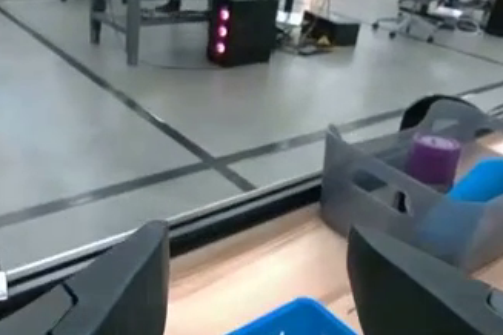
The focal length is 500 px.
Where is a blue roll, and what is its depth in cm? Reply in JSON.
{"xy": [489, 179], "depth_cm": 37.9}
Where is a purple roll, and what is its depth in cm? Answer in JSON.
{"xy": [434, 159], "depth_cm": 45.9}
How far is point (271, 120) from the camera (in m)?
2.92
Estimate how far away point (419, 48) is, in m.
4.72
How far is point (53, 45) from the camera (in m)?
3.78
